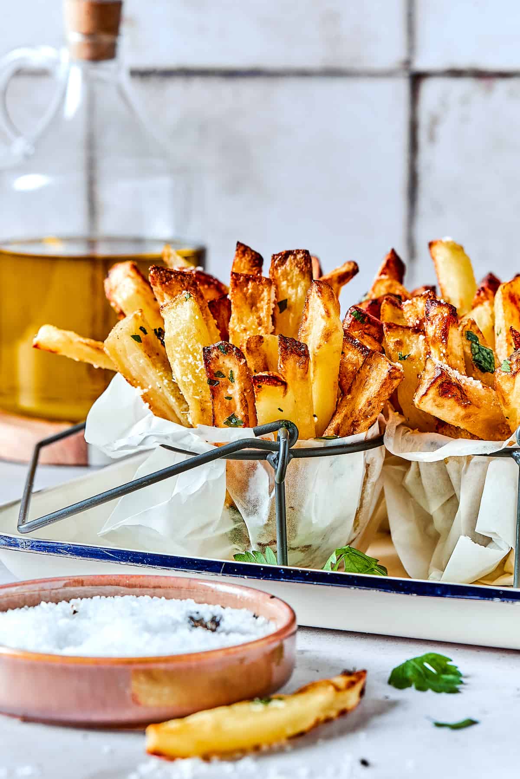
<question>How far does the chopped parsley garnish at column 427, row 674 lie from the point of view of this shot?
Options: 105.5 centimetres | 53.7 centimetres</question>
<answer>53.7 centimetres</answer>
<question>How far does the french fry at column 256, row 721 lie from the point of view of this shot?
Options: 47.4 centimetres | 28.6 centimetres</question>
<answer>47.4 centimetres</answer>
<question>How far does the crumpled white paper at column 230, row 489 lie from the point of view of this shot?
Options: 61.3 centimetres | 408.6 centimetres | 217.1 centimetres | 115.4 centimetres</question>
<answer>61.3 centimetres</answer>
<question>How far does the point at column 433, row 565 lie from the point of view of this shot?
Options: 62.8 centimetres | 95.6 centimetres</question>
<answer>62.8 centimetres</answer>
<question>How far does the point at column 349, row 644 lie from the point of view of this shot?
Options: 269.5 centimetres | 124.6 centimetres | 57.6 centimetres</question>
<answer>57.6 centimetres</answer>
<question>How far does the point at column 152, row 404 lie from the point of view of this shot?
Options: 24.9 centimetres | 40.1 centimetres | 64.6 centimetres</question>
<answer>64.6 centimetres</answer>
